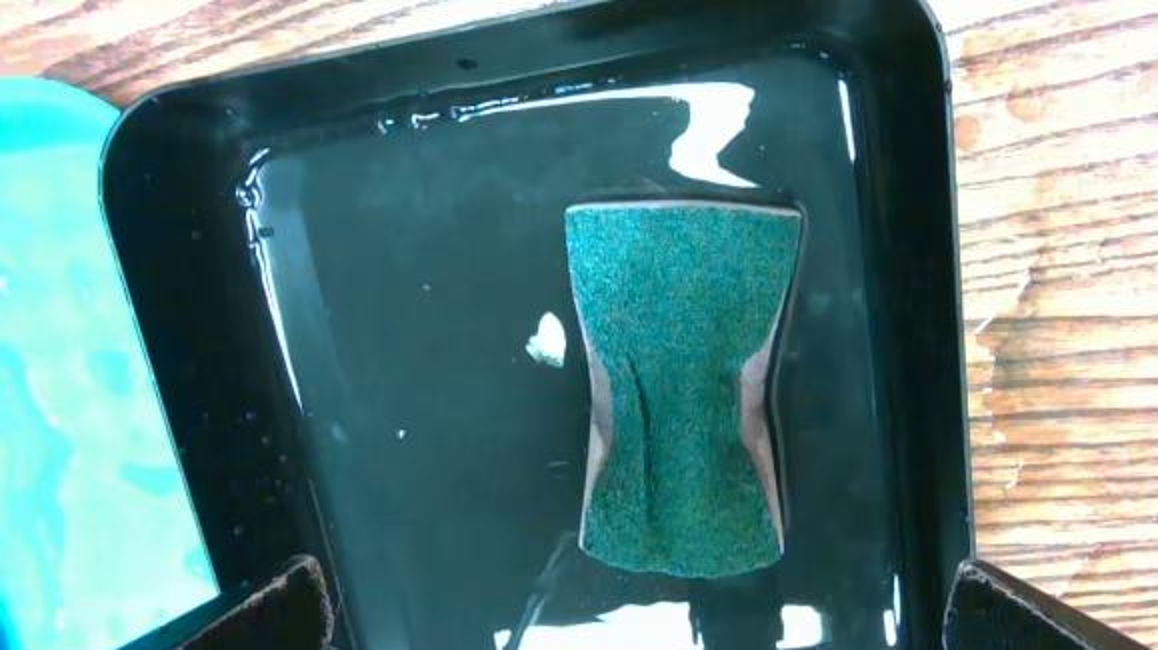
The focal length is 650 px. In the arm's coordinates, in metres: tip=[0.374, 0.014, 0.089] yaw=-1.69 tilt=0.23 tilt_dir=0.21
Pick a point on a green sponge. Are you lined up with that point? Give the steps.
Green sponge: pixel (683, 263)
Going straight down, the gripper lands at: (656, 444)
Offset right in the image ~ 0.006 m
Offset up in the image ~ 0.044 m
Image right, in the arm's axes = (cos(yaw), sin(yaw)) = (cos(-1.69), sin(-1.69)) = (-0.119, -0.993)
Image up, in the arm's axes = (-sin(yaw), cos(yaw)) = (0.993, -0.119)
Move = offset right * image right + offset up * image up = 0.006 * (-0.119, -0.993) + 0.044 * (0.993, -0.119) = (0.043, -0.011) m
Target = tip + move = (0.374, 0.014) + (0.043, -0.011) = (0.417, 0.003) m
Length of the move = sqrt(0.043**2 + (-0.011)**2) = 0.044 m
Lined up (within 0.02 m)? 0.044 >= 0.02, so no
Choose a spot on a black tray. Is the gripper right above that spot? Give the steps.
Black tray: pixel (341, 191)
Going straight down, the gripper lands at: (656, 444)
Offset right in the image ~ -0.091 m
Offset up in the image ~ 0.063 m
Image right, in the arm's axes = (cos(yaw), sin(yaw)) = (cos(-1.69), sin(-1.69)) = (-0.119, -0.993)
Image up, in the arm's axes = (-sin(yaw), cos(yaw)) = (0.993, -0.119)
Move = offset right * image right + offset up * image up = -0.091 * (-0.119, -0.993) + 0.063 * (0.993, -0.119) = (0.073, 0.083) m
Target = tip + move = (0.374, 0.014) + (0.073, 0.083) = (0.447, 0.097) m
Length of the move = sqrt(0.073**2 + 0.083**2) = 0.111 m
Lined up (within 0.02 m)? 0.111 >= 0.02, so no
